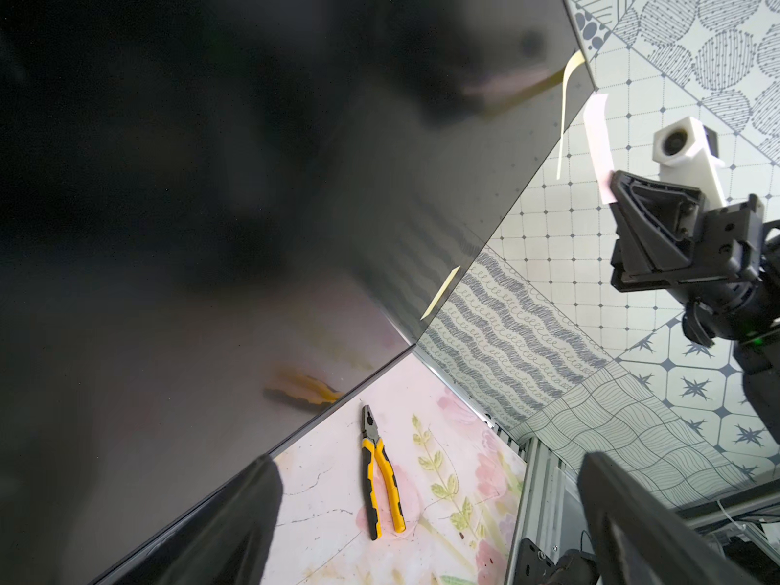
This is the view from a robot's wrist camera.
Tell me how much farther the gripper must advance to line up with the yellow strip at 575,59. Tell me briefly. That'd be 7 inches.
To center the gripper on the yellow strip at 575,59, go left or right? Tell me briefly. right
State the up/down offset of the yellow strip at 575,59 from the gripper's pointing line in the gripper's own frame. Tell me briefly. Approximately 4 inches up.
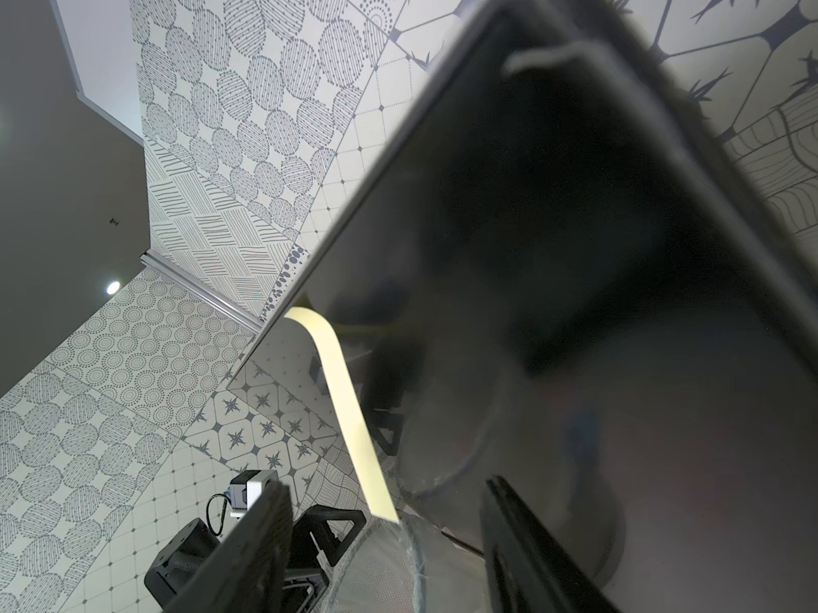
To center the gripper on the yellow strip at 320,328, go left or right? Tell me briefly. left
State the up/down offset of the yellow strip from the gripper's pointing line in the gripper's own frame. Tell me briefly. Approximately 1 inch up.
